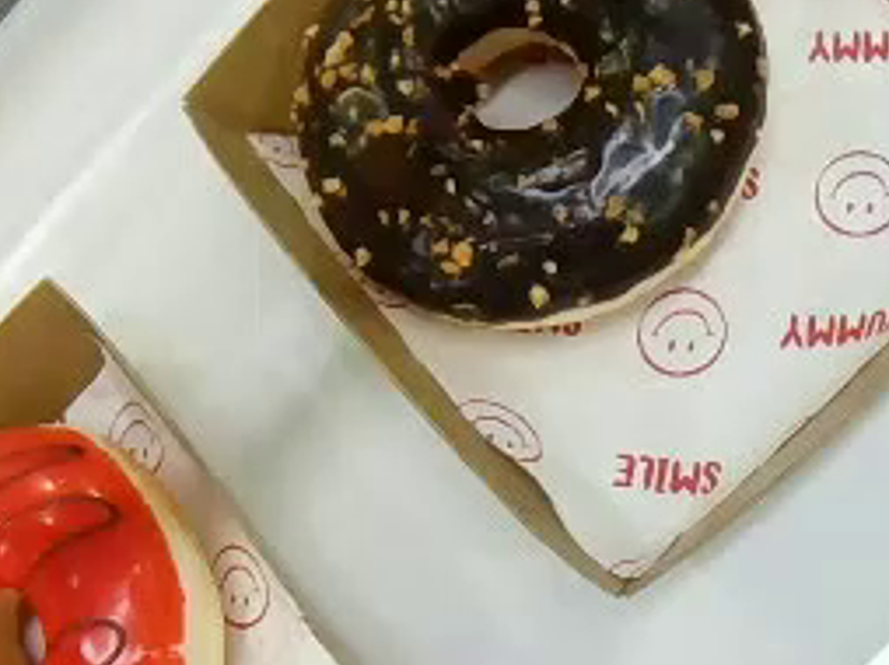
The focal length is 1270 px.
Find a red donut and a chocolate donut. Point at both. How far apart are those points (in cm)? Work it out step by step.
Red donut: pixel (26, 533), depth ~ 24.3 cm
Chocolate donut: pixel (495, 225), depth ~ 23.0 cm
Difference in the image plane ~ 11.5 cm
Depth difference = 24.3 - 23.0 = 1.3 cm
Distance = sqrt(difference in the image plane**2 + depth difference**2) = sqrt(11.5**2 + 1.3**2) = 11.6 cm
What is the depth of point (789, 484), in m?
0.240
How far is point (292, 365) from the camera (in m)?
0.267
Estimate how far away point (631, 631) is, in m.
0.243
